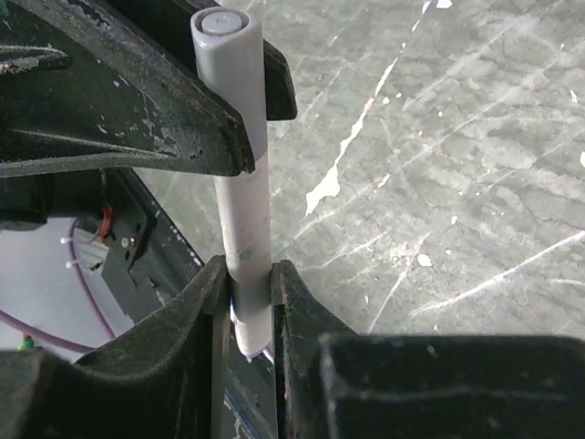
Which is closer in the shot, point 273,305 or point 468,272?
point 273,305

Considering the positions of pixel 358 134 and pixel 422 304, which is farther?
pixel 358 134

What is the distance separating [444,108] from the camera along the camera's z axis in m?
0.26

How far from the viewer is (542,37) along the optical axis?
232mm

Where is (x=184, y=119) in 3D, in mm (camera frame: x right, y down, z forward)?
(-20, -18, 86)

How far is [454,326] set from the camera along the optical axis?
265mm

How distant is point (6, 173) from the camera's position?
10.7 cm

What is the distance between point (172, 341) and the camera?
0.270 feet

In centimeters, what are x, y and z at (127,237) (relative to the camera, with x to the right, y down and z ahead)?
(-16.4, 1.8, 47.1)

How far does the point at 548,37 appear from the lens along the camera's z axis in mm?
230

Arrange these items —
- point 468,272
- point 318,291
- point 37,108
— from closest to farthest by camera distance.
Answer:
point 37,108
point 468,272
point 318,291

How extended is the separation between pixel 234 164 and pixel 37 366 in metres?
0.06

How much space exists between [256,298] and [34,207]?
1.186 feet

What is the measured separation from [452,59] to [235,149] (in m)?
0.21

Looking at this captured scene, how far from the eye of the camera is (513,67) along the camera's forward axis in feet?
0.79

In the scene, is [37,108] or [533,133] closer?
[37,108]

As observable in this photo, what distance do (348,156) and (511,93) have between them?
10.1 cm

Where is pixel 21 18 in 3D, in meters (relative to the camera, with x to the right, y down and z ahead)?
(-0.049, -0.036, 0.083)

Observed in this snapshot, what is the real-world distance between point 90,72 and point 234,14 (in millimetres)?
29

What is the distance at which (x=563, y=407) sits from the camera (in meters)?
0.03

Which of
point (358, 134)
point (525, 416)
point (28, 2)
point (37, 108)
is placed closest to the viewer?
point (525, 416)

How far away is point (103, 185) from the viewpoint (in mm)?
489

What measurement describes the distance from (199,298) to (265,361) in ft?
0.89
